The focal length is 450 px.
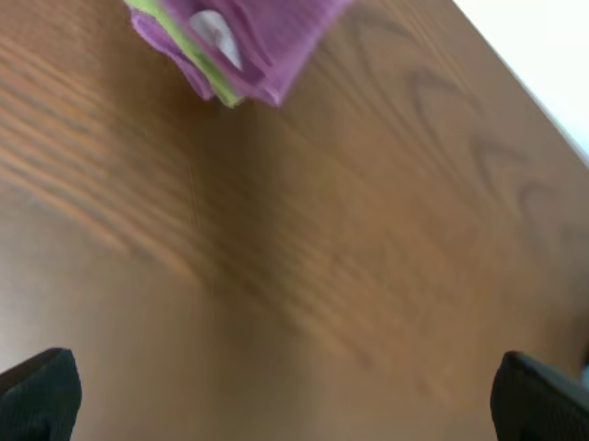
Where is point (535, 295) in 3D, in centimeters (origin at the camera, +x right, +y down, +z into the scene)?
(29.0, 9.1, 55.1)

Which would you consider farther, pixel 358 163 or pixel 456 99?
pixel 456 99

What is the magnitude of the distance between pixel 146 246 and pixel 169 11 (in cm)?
15.0

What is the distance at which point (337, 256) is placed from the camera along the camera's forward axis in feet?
1.285

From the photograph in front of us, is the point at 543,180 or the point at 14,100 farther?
the point at 543,180

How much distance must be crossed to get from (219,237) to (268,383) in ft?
0.412

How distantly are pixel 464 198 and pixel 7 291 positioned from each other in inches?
16.22

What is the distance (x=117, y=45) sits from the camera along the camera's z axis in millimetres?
289

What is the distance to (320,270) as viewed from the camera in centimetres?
38.4

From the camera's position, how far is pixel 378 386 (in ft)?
1.389

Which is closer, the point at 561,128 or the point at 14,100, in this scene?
the point at 14,100

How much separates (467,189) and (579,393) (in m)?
0.428

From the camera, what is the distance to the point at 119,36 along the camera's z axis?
0.950 ft

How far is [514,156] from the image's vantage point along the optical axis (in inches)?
20.32

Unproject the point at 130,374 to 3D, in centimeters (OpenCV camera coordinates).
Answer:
(-11.2, 10.5, 30.5)

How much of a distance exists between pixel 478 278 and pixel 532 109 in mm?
212

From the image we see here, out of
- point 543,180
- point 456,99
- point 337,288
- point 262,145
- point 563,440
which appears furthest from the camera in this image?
point 543,180

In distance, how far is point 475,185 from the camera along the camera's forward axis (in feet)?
1.586

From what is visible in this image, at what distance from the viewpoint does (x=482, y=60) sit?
48.0 centimetres

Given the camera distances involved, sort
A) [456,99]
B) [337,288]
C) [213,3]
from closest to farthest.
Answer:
[213,3]
[337,288]
[456,99]

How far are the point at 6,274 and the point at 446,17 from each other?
439 millimetres

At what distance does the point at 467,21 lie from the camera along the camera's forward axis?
0.471m

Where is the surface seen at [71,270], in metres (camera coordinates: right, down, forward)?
(-0.142, 0.032, 0.283)
